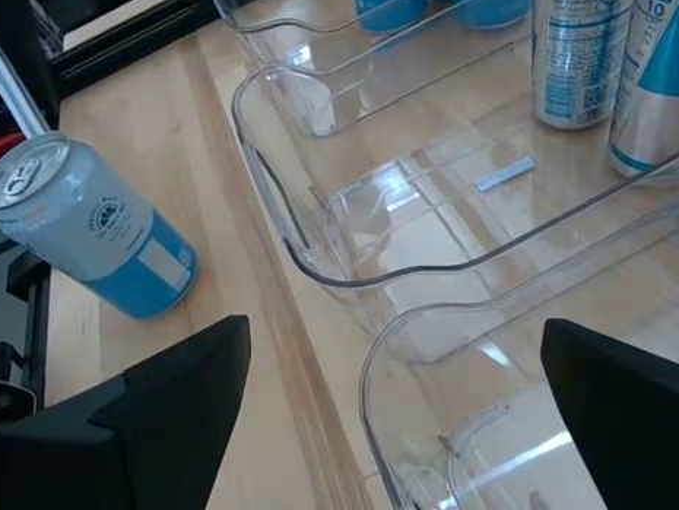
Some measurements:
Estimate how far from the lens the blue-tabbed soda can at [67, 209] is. approx. 24.9 centimeters
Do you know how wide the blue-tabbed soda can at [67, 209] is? approx. 6.4 centimeters
